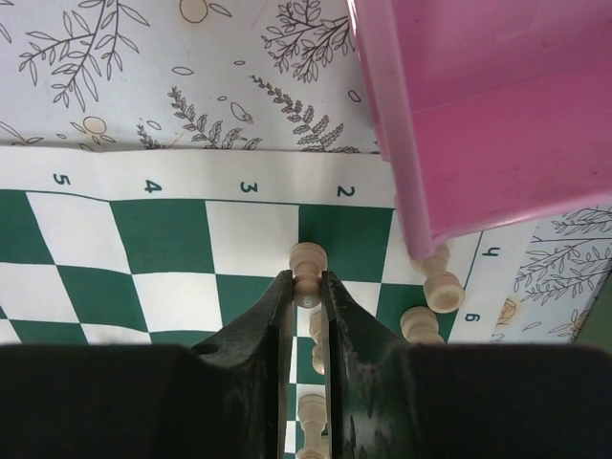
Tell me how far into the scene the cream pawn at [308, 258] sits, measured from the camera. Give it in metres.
0.152
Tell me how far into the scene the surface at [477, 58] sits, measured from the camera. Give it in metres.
0.114
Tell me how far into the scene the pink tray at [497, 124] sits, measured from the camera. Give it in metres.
0.099
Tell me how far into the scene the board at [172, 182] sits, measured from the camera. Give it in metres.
0.144
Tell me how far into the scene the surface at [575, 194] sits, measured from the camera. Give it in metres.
0.065
